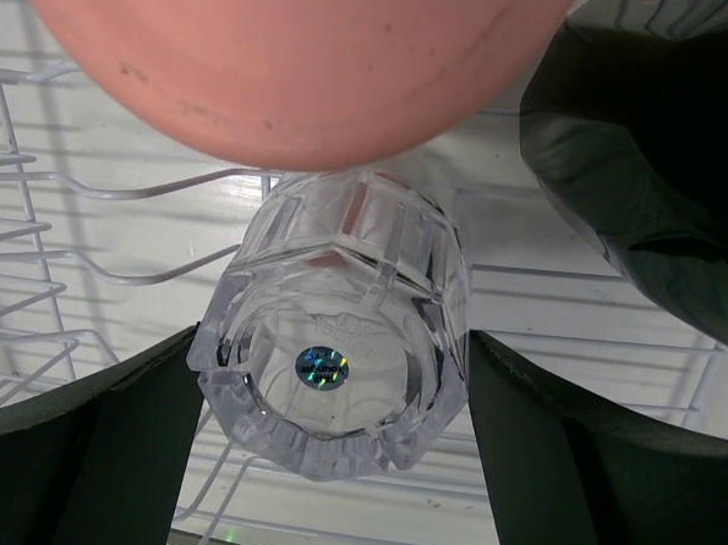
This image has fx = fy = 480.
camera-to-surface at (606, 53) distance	112 mm
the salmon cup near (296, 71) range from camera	47 mm
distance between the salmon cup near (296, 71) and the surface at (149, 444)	93 mm
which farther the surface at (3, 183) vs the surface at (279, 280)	the surface at (3, 183)
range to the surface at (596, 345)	227 mm
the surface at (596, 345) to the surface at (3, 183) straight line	297 mm
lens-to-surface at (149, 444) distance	105 mm
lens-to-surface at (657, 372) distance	228 mm
